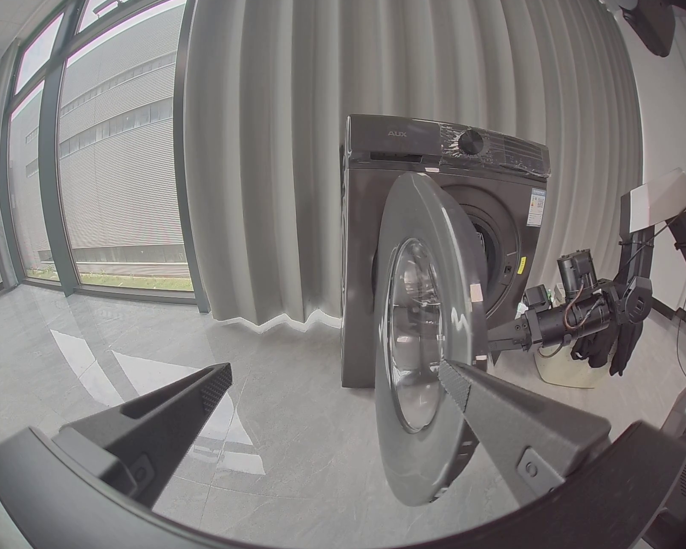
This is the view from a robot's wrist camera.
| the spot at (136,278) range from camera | 126.5 cm |
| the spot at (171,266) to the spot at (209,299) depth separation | 26.1 cm |
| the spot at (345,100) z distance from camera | 71.1 cm |
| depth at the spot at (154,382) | 66.0 cm |
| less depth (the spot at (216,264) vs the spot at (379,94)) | the spot at (379,94) |
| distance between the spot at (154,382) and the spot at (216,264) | 58.2 cm |
